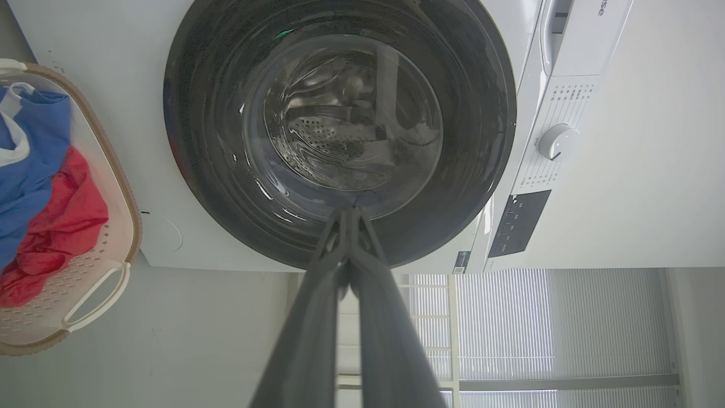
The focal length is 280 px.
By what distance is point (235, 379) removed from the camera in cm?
109.6

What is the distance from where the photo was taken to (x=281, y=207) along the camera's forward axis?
491 millimetres

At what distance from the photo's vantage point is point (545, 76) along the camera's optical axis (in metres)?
0.38

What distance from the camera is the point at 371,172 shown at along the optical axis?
49.3cm

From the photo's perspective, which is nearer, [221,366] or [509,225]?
[509,225]

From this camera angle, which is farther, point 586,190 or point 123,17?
point 586,190

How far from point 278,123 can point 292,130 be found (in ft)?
0.08

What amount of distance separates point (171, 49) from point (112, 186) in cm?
23.1

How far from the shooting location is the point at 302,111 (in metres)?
0.45

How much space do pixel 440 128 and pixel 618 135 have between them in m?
0.32

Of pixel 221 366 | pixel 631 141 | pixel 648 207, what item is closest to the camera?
pixel 631 141

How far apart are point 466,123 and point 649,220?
1.707 feet

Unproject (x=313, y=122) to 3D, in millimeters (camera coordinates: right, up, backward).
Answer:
(-76, 122, -457)

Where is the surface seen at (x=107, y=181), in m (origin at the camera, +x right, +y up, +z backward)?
(-0.379, 0.023, -0.405)

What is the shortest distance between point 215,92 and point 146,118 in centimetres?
14.3

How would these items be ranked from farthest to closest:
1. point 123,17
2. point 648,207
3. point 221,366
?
point 221,366
point 648,207
point 123,17

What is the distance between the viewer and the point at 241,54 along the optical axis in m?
0.35

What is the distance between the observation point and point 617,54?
37.6 centimetres

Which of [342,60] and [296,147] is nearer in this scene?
[342,60]

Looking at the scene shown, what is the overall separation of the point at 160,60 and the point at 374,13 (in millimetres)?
299

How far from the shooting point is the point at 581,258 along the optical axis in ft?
2.06

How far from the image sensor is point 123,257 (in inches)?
16.61

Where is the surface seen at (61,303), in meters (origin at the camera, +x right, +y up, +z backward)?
(-0.397, -0.143, -0.348)
